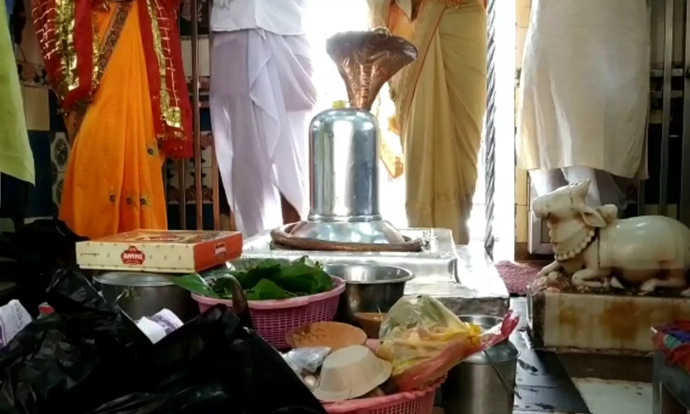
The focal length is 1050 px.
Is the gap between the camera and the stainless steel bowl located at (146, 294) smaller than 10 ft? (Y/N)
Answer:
Y
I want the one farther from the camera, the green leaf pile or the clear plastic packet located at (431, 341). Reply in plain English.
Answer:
Depth comparison of the green leaf pile and the clear plastic packet located at (431, 341): the farther is the green leaf pile.
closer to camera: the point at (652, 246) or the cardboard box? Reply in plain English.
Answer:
Looking at the point at (652, 246) and the cardboard box, the camera sits closer to the cardboard box.
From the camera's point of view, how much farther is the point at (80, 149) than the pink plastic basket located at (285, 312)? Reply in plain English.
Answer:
Seen from the camera, the point at (80, 149) lies further off than the pink plastic basket located at (285, 312) by about 3.9 ft.
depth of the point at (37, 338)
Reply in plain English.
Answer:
Seen from the camera, the point at (37, 338) lies at a depth of 5.3 ft.
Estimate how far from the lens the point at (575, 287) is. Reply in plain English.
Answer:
The camera is separated from the point at (575, 287) by 8.9 ft.
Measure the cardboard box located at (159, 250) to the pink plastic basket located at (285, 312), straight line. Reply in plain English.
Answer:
The pink plastic basket located at (285, 312) lies at a distance from the cardboard box located at (159, 250) of about 1.1 ft.
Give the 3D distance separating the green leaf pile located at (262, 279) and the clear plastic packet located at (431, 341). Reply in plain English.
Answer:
A straight line from the green leaf pile located at (262, 279) to the clear plastic packet located at (431, 341) would be 1.4 ft long.
